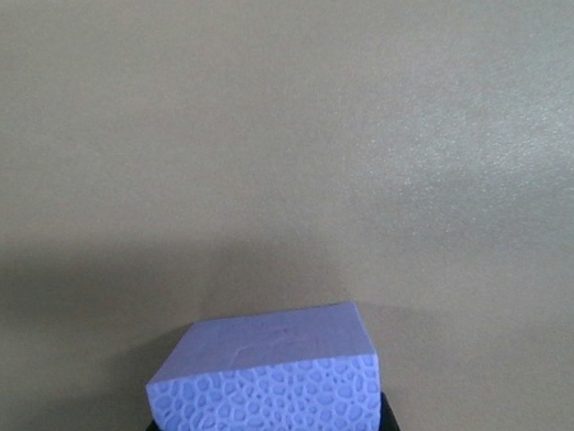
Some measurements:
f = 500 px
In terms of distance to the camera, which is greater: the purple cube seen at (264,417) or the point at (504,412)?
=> The point at (504,412)
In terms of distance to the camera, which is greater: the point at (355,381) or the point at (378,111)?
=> The point at (378,111)
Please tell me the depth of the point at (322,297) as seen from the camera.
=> 183 millimetres
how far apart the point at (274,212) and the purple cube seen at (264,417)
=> 81 millimetres
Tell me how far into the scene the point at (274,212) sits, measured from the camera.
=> 184 millimetres
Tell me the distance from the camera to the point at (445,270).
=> 181 millimetres
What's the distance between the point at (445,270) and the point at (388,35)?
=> 90 millimetres
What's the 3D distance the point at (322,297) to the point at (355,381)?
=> 64 millimetres
